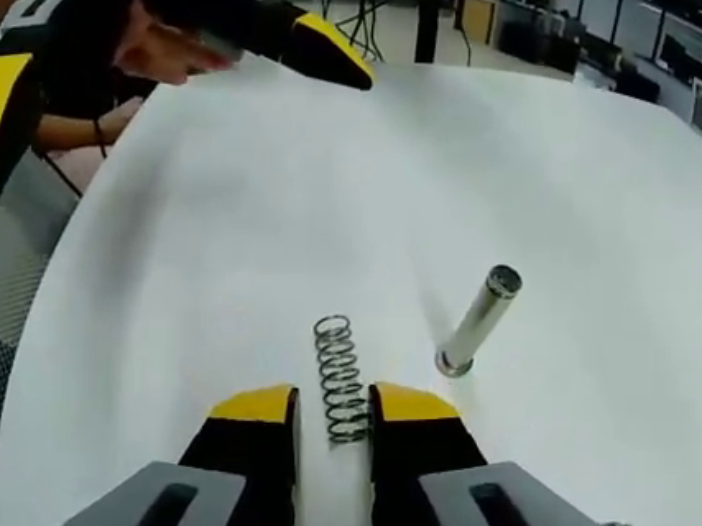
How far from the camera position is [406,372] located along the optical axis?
14.0 cm

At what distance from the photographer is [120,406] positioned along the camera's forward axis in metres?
0.114

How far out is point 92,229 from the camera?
0.184 m

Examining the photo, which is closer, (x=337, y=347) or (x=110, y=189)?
(x=337, y=347)

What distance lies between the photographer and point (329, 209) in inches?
8.20

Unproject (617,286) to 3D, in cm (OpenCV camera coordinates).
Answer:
(17.2, 1.9, 17.6)

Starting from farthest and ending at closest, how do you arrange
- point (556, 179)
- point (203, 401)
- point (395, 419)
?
point (556, 179) > point (203, 401) > point (395, 419)

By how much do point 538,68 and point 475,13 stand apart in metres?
1.179

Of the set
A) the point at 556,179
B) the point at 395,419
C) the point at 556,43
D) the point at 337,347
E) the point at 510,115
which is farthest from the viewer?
the point at 556,43

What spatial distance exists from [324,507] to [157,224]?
0.181 metres

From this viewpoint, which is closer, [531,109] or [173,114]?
[173,114]

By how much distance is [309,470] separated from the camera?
109 mm

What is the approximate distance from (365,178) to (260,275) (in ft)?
0.348

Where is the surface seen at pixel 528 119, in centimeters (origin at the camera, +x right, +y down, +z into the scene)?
(21.0, -16.1, 34.3)

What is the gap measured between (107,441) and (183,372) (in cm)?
4.8

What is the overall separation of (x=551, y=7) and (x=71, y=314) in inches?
230.50

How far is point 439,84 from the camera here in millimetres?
390

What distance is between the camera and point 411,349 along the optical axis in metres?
0.147

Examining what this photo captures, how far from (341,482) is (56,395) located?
13.2 cm

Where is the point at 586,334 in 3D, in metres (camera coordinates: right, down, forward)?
(0.126, 0.040, 0.152)

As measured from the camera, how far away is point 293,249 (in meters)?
0.184

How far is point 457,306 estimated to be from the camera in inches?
6.45

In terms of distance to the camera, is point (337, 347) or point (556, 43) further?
point (556, 43)
